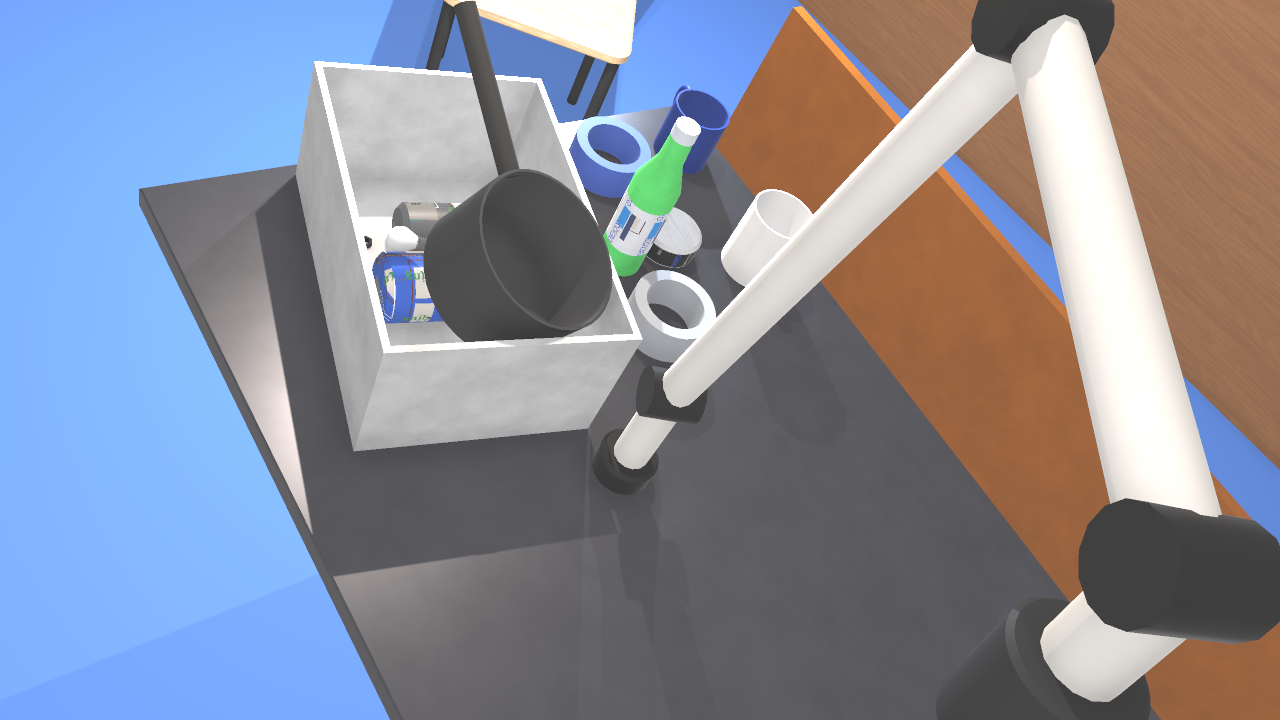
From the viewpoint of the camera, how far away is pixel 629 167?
54.26 inches

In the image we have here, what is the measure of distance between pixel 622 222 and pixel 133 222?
1.354 m

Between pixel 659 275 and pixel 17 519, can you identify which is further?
pixel 17 519

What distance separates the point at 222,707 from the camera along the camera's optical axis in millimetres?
1668

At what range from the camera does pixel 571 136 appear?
1.447 m

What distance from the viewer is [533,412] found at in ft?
3.581

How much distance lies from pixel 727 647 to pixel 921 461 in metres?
0.410

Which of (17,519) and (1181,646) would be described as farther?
(17,519)

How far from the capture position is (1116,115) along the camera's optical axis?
3.074 meters

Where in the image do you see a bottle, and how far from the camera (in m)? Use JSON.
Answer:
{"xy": [649, 200], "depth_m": 1.221}

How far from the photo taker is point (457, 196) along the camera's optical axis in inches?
50.98

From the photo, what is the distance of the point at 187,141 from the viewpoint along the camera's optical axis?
7.602 ft

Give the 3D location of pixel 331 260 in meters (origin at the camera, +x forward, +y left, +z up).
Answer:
(1.079, 0.321, 0.103)

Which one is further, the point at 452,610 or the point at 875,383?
the point at 875,383

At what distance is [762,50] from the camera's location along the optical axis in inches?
134.81

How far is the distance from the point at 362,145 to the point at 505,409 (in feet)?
1.249

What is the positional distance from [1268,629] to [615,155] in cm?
115.3

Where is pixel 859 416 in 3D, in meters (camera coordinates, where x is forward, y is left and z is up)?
(1.332, -0.282, -0.073)
